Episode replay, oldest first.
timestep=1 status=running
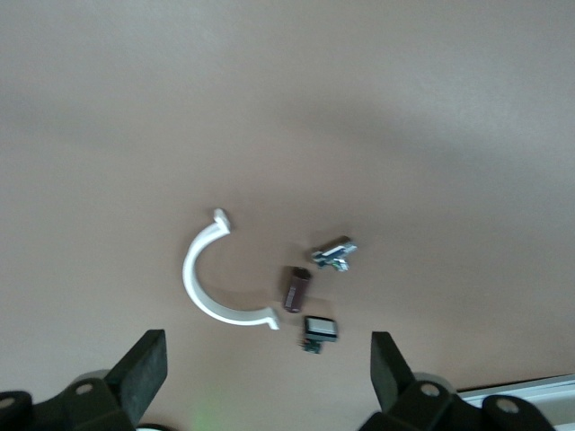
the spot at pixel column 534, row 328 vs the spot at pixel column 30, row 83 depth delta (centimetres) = 21
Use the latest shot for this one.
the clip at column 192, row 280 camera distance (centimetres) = 48
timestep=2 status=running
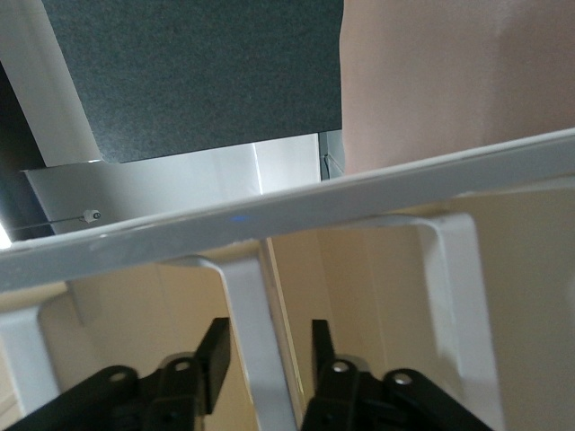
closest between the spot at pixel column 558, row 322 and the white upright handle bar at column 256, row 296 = white upright handle bar at column 256, row 296
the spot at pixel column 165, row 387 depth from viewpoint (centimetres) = 10
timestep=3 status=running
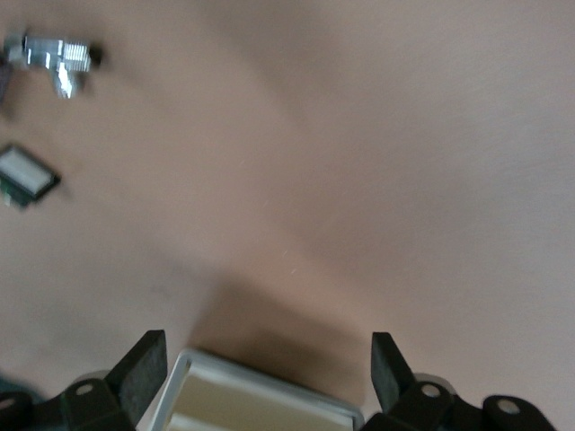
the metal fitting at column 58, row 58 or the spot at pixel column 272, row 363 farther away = spot at pixel column 272, row 363
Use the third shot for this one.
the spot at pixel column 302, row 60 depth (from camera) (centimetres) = 23
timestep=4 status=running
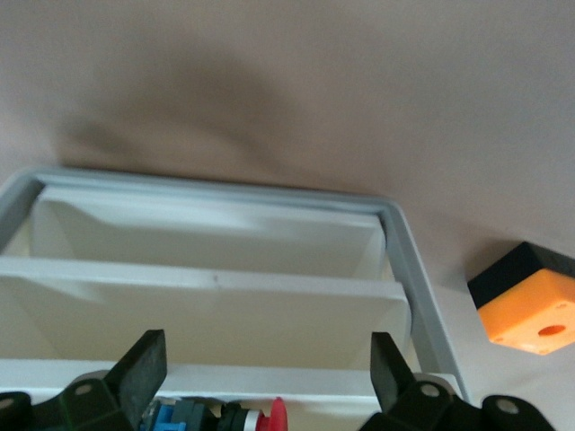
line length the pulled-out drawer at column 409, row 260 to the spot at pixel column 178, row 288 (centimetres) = 15
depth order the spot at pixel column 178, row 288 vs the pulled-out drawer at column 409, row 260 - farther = pulled-out drawer at column 409, row 260
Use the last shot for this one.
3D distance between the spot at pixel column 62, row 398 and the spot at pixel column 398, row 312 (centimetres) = 19
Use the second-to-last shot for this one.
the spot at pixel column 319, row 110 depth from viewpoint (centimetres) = 25
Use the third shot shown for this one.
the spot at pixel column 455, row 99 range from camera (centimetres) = 23
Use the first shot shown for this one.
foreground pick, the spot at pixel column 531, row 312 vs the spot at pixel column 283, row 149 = spot at pixel column 283, row 149
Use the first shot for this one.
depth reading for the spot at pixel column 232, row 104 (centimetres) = 40
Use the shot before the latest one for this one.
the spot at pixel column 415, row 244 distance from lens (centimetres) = 31
